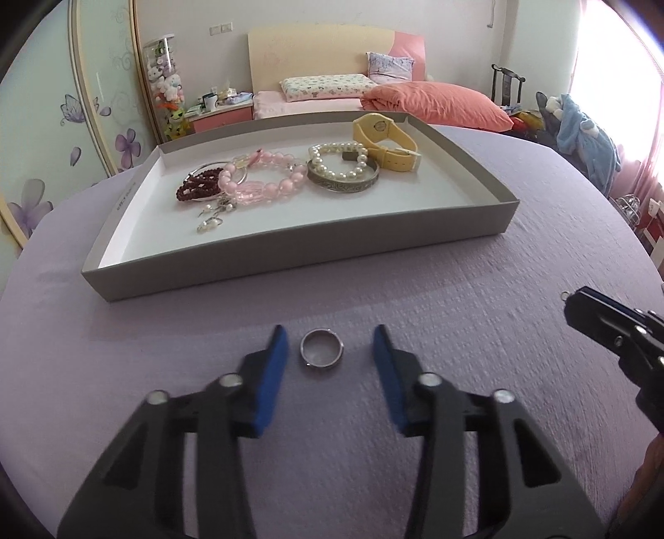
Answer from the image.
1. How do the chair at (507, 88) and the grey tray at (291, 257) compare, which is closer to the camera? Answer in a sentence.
That would be the grey tray.
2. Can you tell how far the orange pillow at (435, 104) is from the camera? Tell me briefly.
Maybe 34.6 in.
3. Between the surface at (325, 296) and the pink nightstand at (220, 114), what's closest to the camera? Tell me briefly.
The surface at (325, 296), by the look of it.
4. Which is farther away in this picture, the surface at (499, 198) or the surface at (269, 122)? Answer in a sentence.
That's the surface at (269, 122).
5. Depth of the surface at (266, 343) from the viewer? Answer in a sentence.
I'd estimate 4.9 in.
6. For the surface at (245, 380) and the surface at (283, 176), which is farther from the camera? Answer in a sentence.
The surface at (283, 176) is further.
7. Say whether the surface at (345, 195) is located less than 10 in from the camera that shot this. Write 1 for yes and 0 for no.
1
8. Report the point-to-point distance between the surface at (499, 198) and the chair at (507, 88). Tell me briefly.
Best guess: 102.9 in.
